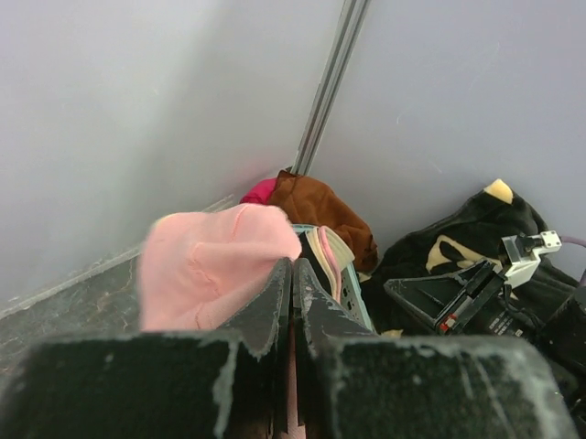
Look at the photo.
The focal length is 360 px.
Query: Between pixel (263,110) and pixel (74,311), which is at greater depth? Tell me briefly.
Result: Pixel (263,110), by depth.
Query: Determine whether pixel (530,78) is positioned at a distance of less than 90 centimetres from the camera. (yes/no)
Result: yes
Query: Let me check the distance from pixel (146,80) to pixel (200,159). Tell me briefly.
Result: ~18.9 centimetres
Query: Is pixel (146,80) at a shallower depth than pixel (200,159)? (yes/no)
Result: yes
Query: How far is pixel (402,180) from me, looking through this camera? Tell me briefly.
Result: Roughly 72.2 centimetres.
